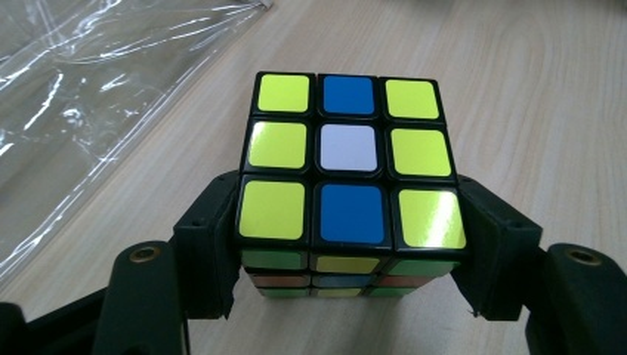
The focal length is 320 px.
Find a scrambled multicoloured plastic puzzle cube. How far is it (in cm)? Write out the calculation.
Position in the image: (349, 225)
Opposite edges: (240, 184), (456, 184)
Size in the image = 456 - 240 = 216 px
Actual size: about 5.1 cm
Depth = focal length * actual size / size in the image = 320 * 5.1 / 216 = 7.6 cm
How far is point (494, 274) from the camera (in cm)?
6.5
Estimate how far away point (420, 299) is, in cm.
12.4
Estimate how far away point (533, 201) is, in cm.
14.4
